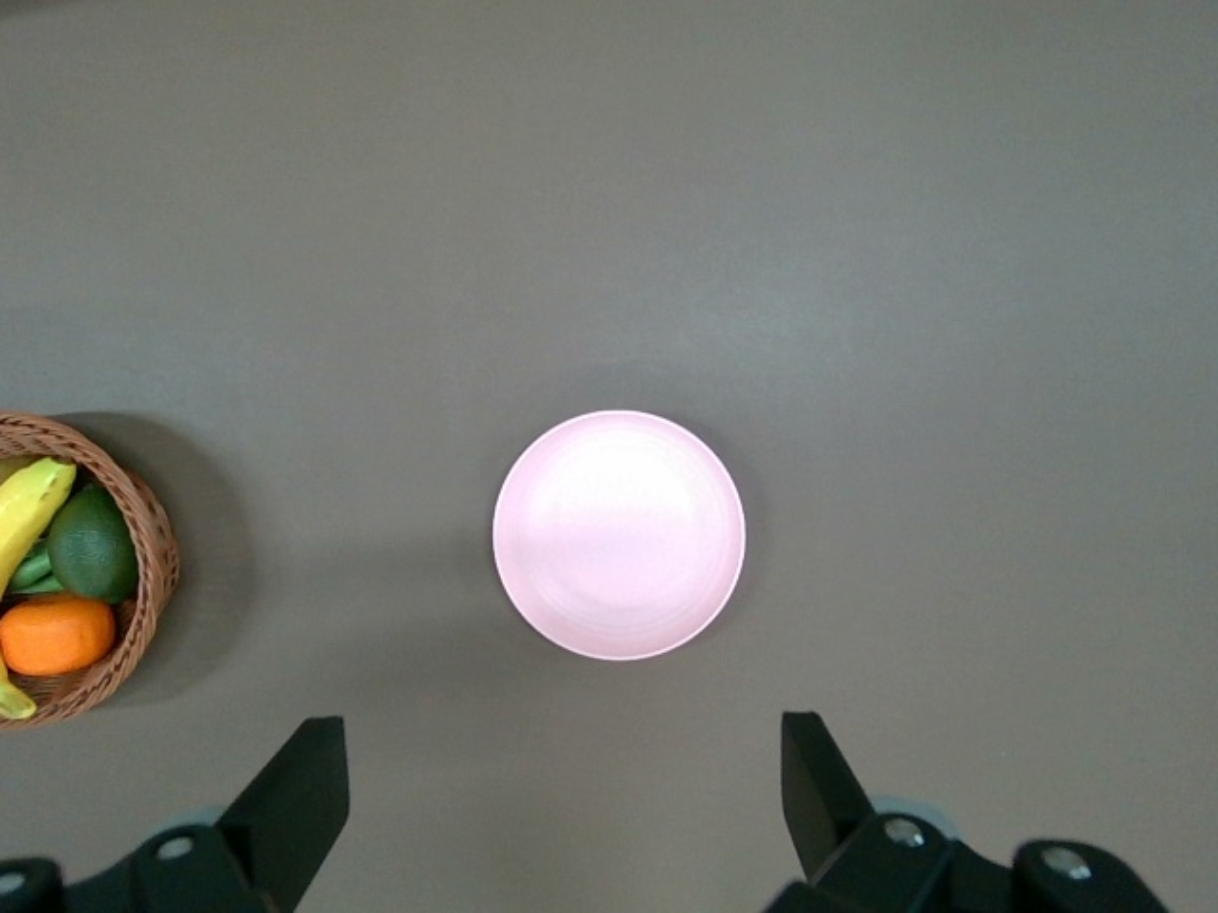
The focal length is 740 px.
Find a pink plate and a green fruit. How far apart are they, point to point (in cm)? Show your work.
Pink plate: pixel (619, 514), depth: about 59.3 cm
Green fruit: pixel (90, 546), depth: about 54.1 cm
Difference across the image: about 39.4 cm
Depth difference = 59.3 - 54.1 = 5.2 cm
Straight-line distance = sqrt(difference across the image^2 + depth difference^2) = sqrt(39.4^2 + 5.2^2) = 39.7 cm
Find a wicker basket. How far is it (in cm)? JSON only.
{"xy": [61, 695], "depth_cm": 56.6}
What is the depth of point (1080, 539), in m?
0.584
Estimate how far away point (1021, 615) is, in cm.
58.9
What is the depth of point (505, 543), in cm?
58.3
